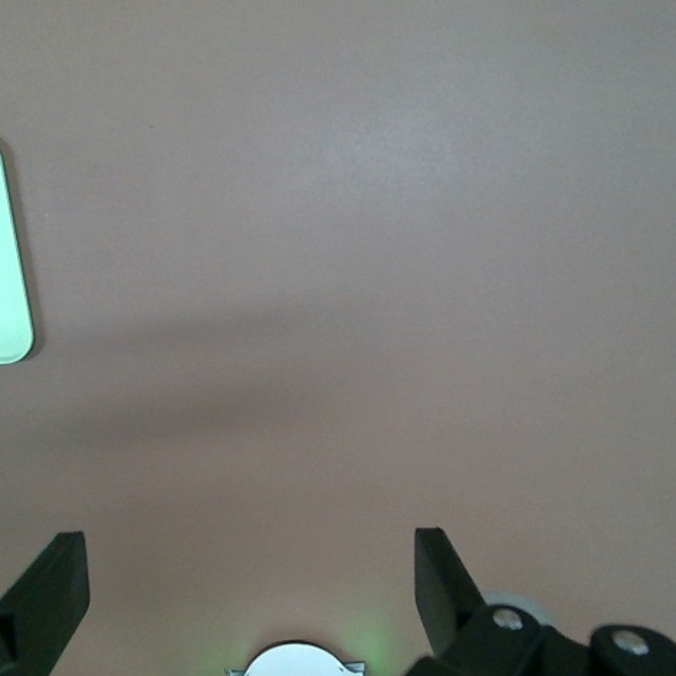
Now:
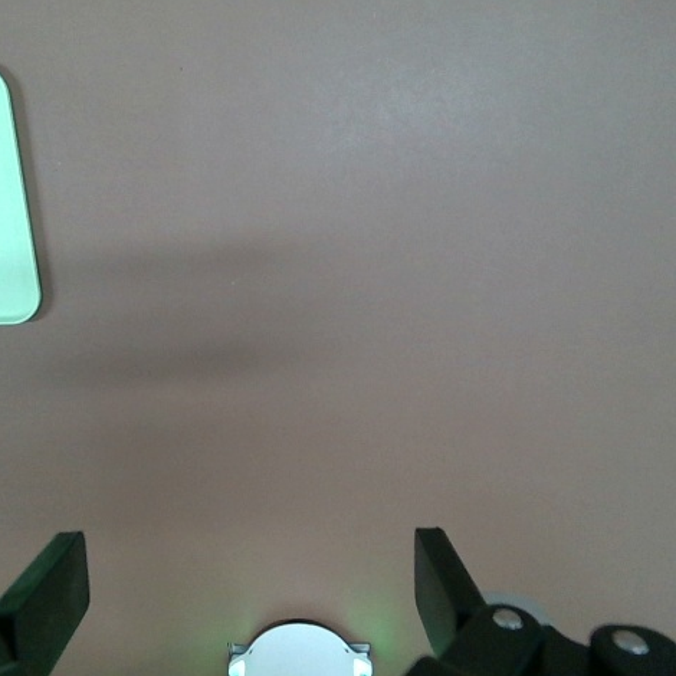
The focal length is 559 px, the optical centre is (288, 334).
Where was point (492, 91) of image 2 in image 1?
[429, 128]
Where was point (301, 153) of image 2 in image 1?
[263, 193]
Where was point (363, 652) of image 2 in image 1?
[358, 671]
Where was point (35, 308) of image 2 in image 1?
[27, 349]
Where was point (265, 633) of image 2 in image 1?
[261, 656]
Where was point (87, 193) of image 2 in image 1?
[73, 241]
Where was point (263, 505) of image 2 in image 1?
[252, 527]
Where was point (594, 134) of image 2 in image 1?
[525, 160]
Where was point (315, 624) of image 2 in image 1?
[311, 645]
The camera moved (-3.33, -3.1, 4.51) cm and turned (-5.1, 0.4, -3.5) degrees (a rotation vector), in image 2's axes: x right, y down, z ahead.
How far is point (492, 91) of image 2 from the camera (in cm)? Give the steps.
Same point in image 1: (429, 128)
Lens distortion: small
Corrected for the turn = (429, 128) rotated by (5.1, -0.4, 3.5) degrees = (444, 79)
Disparity in x = 444 - 492 = -48 px
Pixels from centre = 444 - 288 = 156 px
Depth = (focal length * move right - pixels from centre * move ahead) / disparity = (559 * (-3.33) - 156 * 4.51) / (-48) = (-1861.47 - 703.56) / (-48) = -2565.03 / (-48) = 53.4 cm
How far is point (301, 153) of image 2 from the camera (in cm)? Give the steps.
Same point in image 1: (263, 193)
Lens distortion: small
Corrected for the turn = (263, 193) rotated by (5.1, -0.4, 3.5) degrees = (269, 137)
Disparity in x = 269 - 301 = -32 px
Pixels from centre = 269 - 288 = -19 px
Depth = (focal length * move right - pixels from centre * move ahead) / disparity = (559 * (-3.33) - (-19) * 4.51) / (-32) = (-1861.47 - (-85.69)) / (-32) = -1775.78 / (-32) = 55.5 cm
